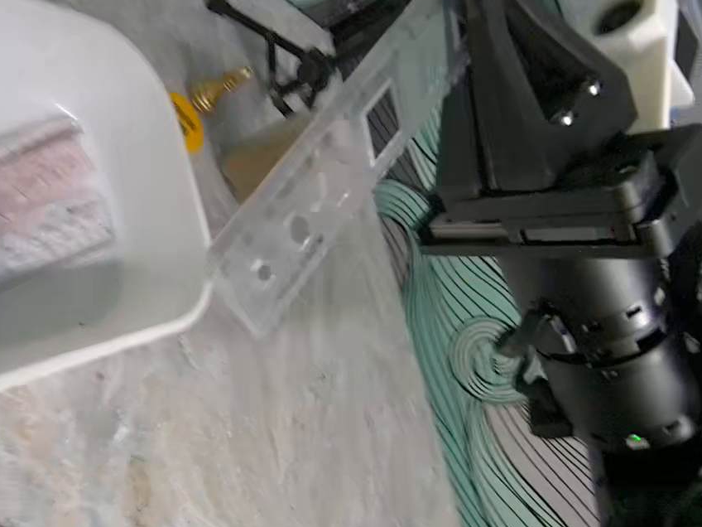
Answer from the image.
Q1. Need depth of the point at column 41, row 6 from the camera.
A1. 9.7in.

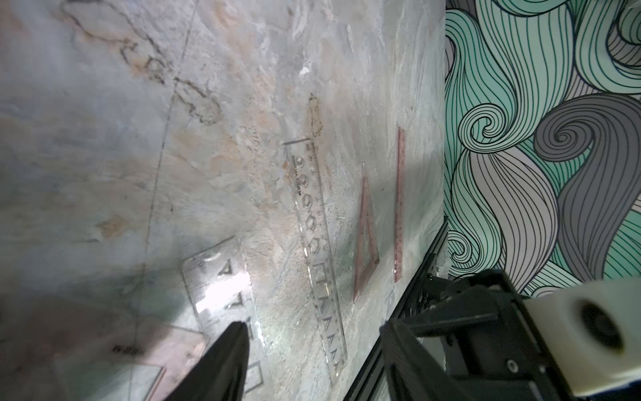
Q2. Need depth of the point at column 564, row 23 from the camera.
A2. 17.9in.

